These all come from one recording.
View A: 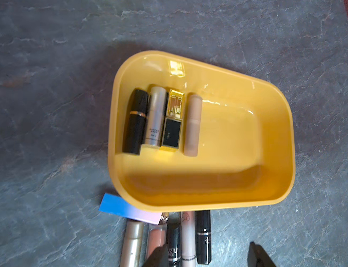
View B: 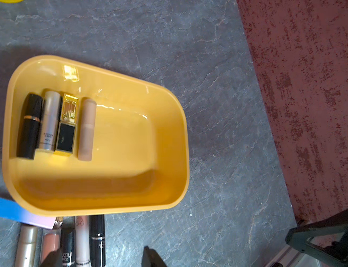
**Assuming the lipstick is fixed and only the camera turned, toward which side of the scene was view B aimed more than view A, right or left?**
right

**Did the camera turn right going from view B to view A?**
no

